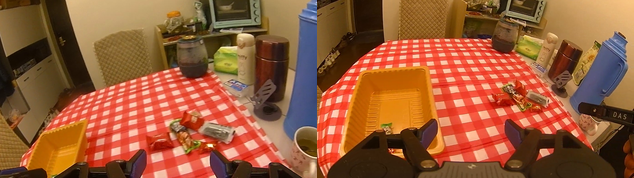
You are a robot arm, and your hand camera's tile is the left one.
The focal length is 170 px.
The real-world distance between the dark packet at <216, 131> and the white bottle at <245, 56> is approximately 30.1 centimetres.
The real-world distance between the brown canister at <271, 63> and the phone stand at <267, 88> is approximately 8.0 centimetres.
The real-world distance between the red packet at <159, 141> and the dark jar at <192, 56> is approximately 39.1 centimetres.
The real-world distance between the green-edged bar at <184, 137> and the small red candy at <207, 146> is approximately 6.1 centimetres.
The real width of the dark jar at <192, 56> is roughly 12.6 centimetres.
